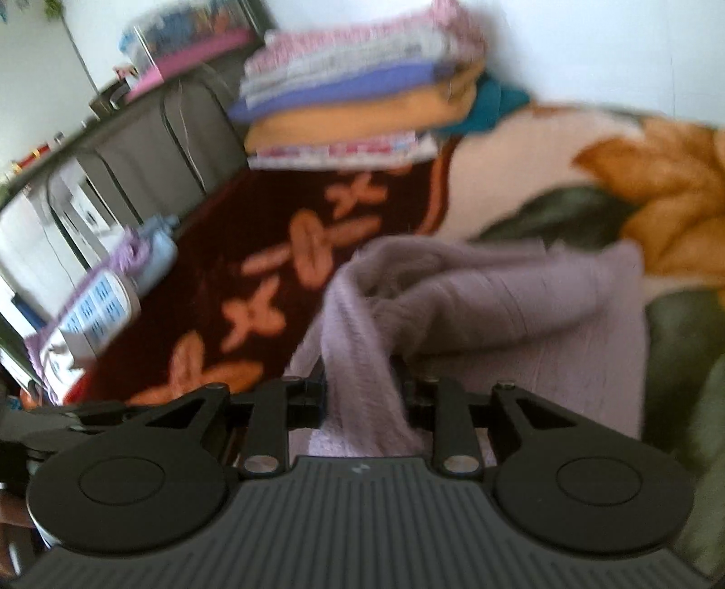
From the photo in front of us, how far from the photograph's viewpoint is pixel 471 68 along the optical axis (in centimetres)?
48.0

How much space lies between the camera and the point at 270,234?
1.566 feet

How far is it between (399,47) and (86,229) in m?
0.880

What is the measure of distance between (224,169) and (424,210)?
500mm

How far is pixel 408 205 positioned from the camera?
44.1 cm

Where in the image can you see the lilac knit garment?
(520, 317)

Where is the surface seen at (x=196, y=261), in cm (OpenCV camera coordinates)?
(-25.1, -3.6, 47.0)

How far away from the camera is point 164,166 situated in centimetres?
58.1

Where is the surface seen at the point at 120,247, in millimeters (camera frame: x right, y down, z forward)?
(-401, -63, 454)

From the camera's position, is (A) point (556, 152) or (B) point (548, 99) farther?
(B) point (548, 99)

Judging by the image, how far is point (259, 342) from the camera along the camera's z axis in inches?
13.20

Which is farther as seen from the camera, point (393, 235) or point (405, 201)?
point (405, 201)

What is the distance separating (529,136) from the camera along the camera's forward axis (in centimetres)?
42.1

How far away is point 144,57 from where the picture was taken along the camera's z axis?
0.521 m

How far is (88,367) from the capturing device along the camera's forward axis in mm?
358

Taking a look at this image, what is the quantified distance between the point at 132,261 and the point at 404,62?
0.512 metres

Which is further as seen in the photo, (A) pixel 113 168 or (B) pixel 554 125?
(A) pixel 113 168

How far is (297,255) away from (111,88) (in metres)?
1.159
